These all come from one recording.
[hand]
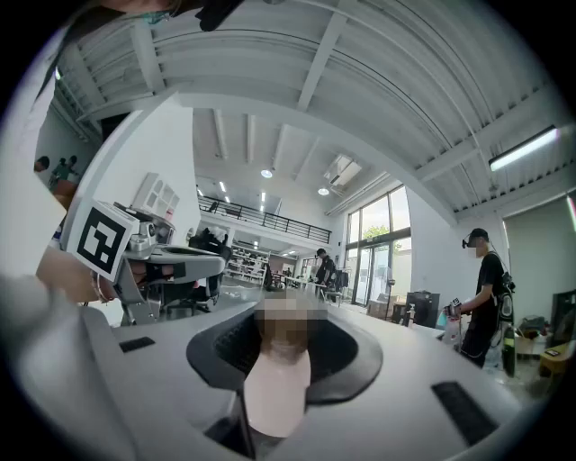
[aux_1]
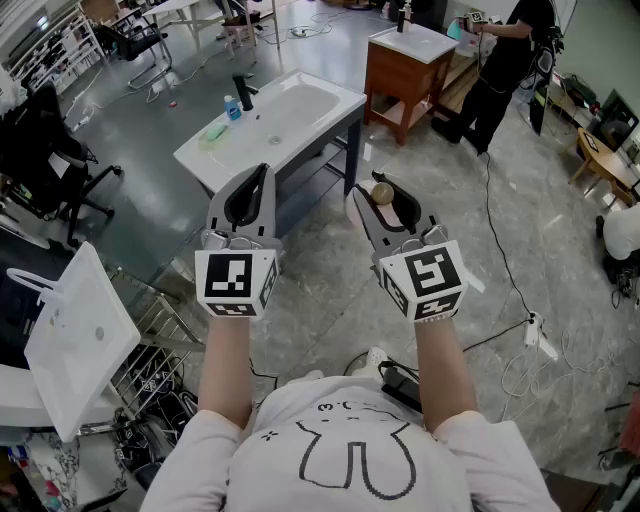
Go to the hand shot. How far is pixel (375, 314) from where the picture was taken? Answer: 10.1 feet
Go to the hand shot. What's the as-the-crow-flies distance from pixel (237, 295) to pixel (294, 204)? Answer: 18.8 feet
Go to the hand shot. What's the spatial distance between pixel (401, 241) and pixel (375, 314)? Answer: 8.4 feet
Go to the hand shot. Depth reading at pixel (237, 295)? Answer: 10.3 feet
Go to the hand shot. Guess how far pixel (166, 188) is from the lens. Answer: 6.8 feet
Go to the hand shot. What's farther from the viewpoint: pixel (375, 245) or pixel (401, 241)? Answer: pixel (375, 245)
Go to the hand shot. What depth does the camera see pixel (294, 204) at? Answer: 25.0 feet
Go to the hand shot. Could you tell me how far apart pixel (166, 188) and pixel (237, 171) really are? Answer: 18.0 feet
